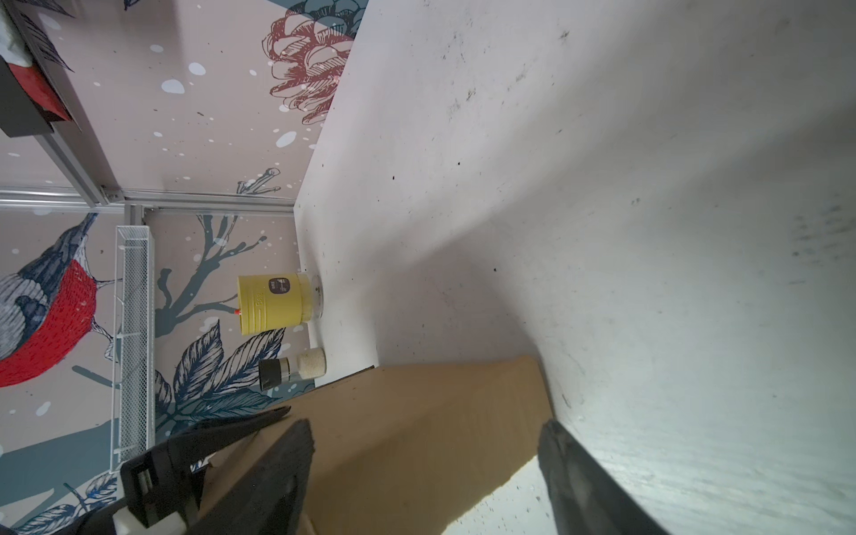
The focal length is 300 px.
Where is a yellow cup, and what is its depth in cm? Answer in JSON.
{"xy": [281, 299], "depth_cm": 61.5}
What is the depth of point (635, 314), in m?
0.162
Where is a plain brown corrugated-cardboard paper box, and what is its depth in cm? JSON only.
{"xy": [426, 433], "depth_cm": 15.9}
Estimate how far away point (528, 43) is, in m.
0.206
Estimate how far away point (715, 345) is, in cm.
13.6
